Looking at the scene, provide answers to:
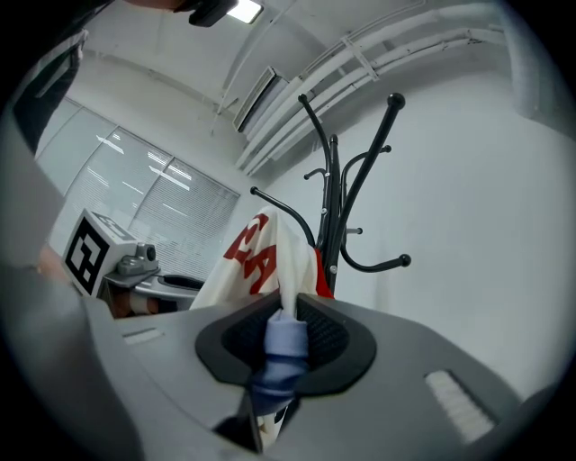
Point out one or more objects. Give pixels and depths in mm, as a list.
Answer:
- rack (336, 207): 237 mm

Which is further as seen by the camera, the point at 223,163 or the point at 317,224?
the point at 223,163

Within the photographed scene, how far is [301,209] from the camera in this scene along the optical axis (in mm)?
1126

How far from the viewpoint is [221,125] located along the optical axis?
5.963ft

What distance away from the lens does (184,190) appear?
5.073 feet

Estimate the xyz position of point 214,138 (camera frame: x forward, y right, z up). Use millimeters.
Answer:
(1775, -1189, 1399)

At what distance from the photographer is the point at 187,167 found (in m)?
1.577

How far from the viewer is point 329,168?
0.902ft

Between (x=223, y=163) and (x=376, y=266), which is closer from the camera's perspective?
(x=376, y=266)

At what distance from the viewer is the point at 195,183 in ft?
5.400

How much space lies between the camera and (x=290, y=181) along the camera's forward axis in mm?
1507

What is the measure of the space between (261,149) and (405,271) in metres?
1.889

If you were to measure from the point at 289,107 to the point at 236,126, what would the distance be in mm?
851

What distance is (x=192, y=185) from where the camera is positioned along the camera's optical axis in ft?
5.302

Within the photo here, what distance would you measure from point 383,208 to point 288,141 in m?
1.320

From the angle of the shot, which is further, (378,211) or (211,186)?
(211,186)

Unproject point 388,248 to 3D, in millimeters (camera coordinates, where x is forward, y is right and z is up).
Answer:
(510, 427, -94)

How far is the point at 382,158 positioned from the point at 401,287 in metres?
0.734
